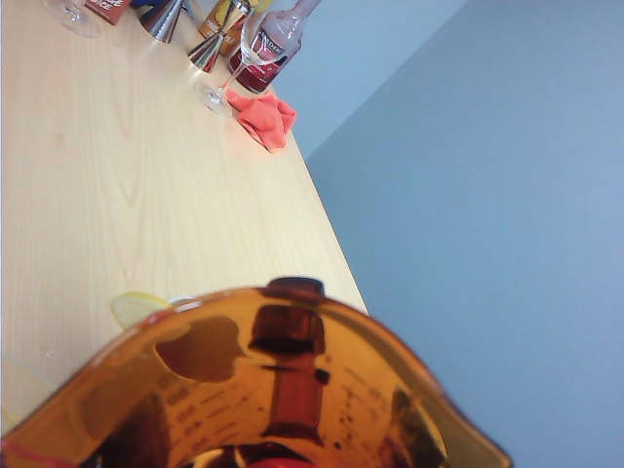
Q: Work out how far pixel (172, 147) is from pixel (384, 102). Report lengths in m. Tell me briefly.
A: Going straight from pixel (172, 147) to pixel (384, 102) covers 1.988 metres.
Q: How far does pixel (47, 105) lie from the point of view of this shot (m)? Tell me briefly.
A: Pixel (47, 105) appears at a camera distance of 0.471 metres.
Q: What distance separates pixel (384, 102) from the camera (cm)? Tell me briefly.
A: Pixel (384, 102) lies at roughly 240.5 centimetres from the camera.
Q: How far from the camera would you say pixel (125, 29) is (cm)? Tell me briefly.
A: From where the picture was taken, pixel (125, 29) is about 69.9 centimetres away.
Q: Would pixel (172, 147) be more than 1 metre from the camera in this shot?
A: no
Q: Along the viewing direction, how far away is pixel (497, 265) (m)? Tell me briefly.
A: Pixel (497, 265) is at a depth of 1.714 metres.
